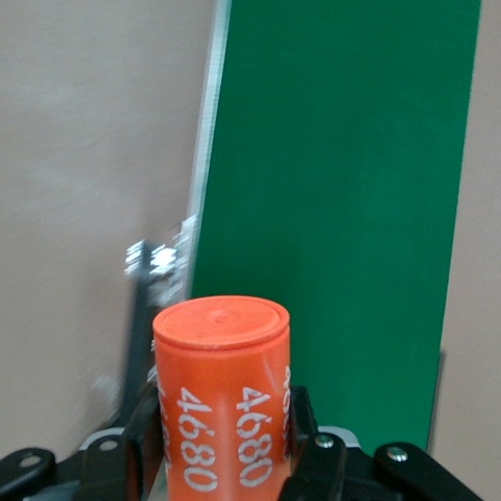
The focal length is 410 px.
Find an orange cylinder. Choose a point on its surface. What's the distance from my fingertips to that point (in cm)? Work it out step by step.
Where the fingertips would meet: at (228, 407), depth ≈ 16.4 cm
Orange cylinder: at (221, 344), depth ≈ 11.9 cm
Forward = object depth - fingertip depth = 11.9 - 16.4 = -4.5 cm
Right of the fingertips ≈ 0.1 cm
Down from the fingertips ≈ -3.6 cm
Total distance = √(forward² + right² + down²) = √((-4.5)² + 0.1² + (-3.6)²) = 5.8 cm
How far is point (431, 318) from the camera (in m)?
0.23
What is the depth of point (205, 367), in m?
0.12
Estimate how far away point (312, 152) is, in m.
0.21
